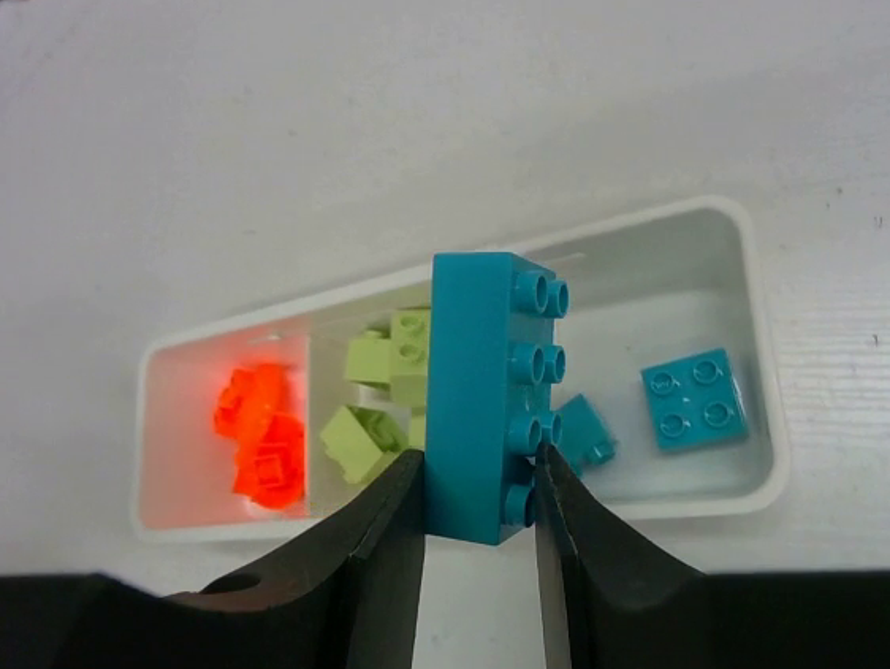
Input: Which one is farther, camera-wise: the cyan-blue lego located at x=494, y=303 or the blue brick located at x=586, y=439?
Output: blue brick
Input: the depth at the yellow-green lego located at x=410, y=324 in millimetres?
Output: 250
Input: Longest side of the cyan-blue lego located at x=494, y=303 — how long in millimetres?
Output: 61
